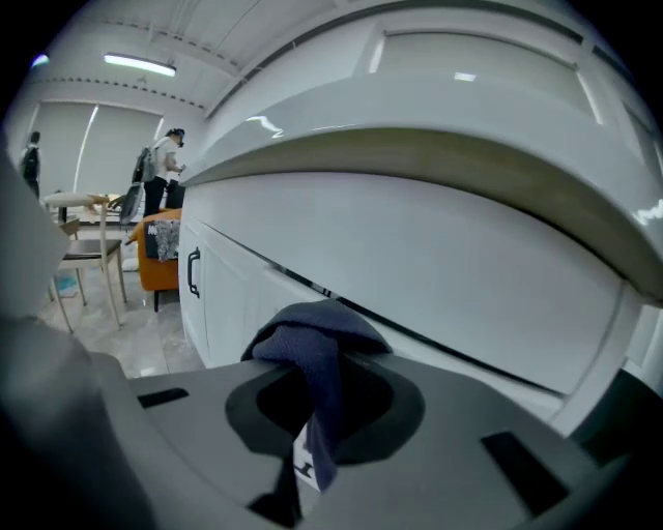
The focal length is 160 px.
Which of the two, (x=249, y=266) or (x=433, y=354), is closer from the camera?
(x=433, y=354)

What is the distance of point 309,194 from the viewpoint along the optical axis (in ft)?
0.363

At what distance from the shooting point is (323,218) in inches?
4.11

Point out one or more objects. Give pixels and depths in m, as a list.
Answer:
- cloth (312, 357): 0.081 m

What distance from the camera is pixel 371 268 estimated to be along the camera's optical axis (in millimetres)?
90

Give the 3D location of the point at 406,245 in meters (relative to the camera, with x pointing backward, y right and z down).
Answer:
(-0.078, 0.040, -0.011)

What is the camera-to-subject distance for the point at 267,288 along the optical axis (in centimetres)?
14.5

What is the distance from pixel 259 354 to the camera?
0.267 feet

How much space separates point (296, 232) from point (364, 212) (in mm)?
56

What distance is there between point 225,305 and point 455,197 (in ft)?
0.948

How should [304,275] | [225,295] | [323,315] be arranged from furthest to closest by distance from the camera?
[225,295] > [304,275] > [323,315]

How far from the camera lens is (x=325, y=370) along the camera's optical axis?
82 mm

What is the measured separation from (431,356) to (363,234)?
95mm

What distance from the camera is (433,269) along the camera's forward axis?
7.1 centimetres

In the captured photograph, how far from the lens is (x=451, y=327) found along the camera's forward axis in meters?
0.067

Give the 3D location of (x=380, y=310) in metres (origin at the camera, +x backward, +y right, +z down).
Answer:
(-0.093, 0.031, 0.027)

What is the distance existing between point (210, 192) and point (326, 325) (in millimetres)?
318

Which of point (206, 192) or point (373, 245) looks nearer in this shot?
point (373, 245)
